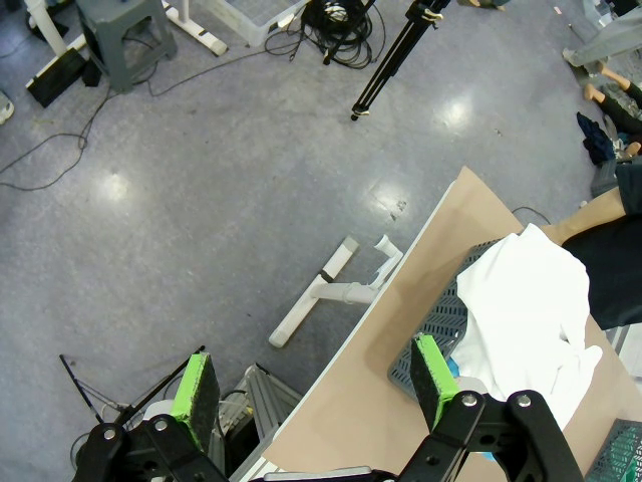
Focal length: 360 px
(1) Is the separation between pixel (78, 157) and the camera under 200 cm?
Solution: yes
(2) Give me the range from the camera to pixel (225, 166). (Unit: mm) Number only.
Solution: 1374
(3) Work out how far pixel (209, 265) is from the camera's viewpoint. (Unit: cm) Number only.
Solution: 132.7
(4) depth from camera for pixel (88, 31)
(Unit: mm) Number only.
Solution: 1030
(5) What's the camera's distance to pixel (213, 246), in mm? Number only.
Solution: 1336
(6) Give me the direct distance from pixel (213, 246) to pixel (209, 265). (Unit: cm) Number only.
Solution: 7.4
